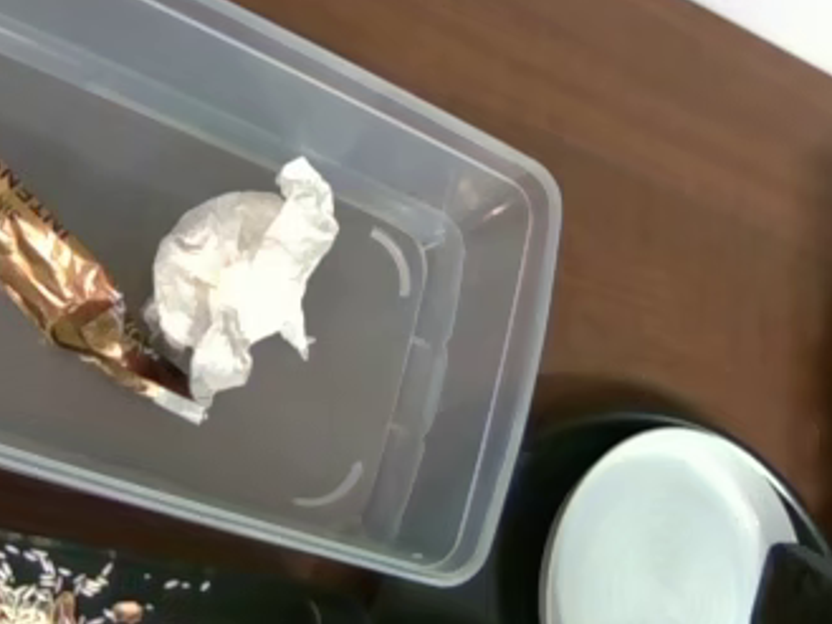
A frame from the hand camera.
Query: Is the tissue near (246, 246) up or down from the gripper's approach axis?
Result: down
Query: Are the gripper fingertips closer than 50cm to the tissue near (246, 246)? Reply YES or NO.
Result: YES
